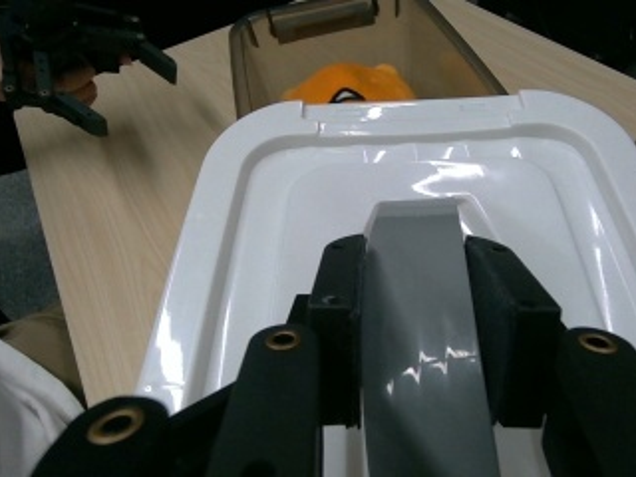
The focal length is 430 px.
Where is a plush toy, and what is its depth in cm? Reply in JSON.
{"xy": [346, 82], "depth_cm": 33.5}
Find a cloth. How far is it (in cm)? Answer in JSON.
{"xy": [16, 406], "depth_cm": 37.0}
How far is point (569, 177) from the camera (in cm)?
17.0
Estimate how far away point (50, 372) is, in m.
0.404
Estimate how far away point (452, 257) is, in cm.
9.0
